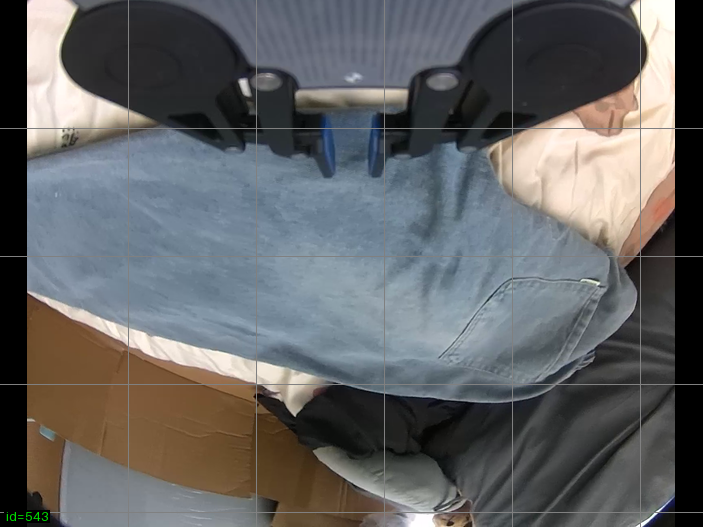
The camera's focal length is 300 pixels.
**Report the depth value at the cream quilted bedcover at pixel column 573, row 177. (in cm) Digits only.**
18.4

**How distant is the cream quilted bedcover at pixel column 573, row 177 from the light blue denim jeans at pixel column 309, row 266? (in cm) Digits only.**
22.3

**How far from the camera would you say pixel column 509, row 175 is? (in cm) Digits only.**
18.6

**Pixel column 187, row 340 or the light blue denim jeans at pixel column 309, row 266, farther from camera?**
pixel column 187, row 340

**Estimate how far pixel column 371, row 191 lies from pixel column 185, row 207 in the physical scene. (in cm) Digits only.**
12.8

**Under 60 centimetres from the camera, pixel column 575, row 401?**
yep

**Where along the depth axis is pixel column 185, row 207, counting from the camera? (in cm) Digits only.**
18.4

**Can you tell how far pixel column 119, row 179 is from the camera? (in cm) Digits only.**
16.3

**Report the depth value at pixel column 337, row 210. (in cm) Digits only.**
18.9

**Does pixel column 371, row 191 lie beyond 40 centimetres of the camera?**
nope

